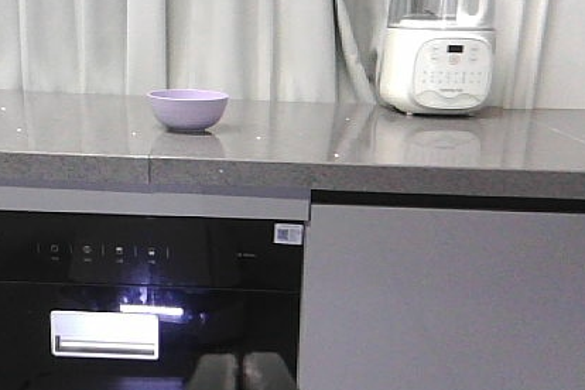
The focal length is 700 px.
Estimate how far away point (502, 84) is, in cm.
154.2
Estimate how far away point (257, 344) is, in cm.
107.1
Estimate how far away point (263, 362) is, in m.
0.113
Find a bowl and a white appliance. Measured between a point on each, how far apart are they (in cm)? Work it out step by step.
Bowl: at (191, 110), depth ≈ 111.0 cm
White appliance: at (435, 65), depth ≈ 133.3 cm
Difference in the image plane ≈ 46.4 cm
Depth difference = 133.3 - 111.0 = 22.3 cm
Total distance = sqrt(difference in the image plane^2 + depth difference^2) = sqrt(46.4^2 + 22.3^2) = 51.5 cm
